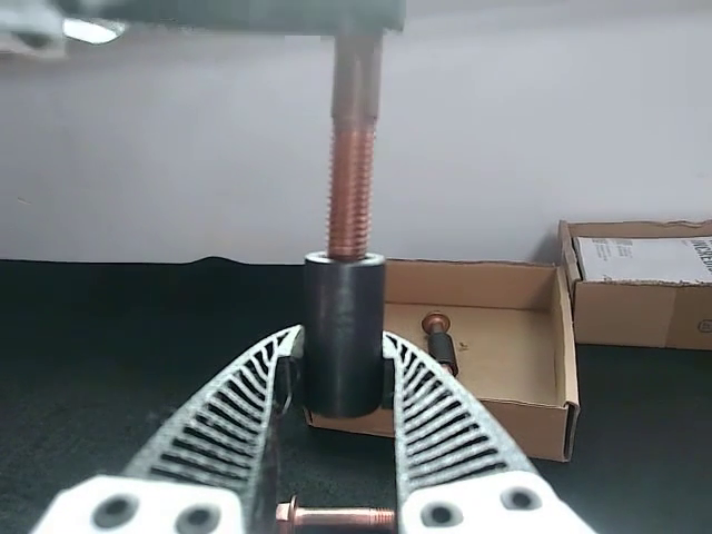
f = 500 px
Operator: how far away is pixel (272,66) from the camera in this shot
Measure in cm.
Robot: 46.1cm.
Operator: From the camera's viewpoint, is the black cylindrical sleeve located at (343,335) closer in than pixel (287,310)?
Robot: Yes.
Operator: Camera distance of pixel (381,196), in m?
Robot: 0.493m.
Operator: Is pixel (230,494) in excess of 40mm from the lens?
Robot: Yes.
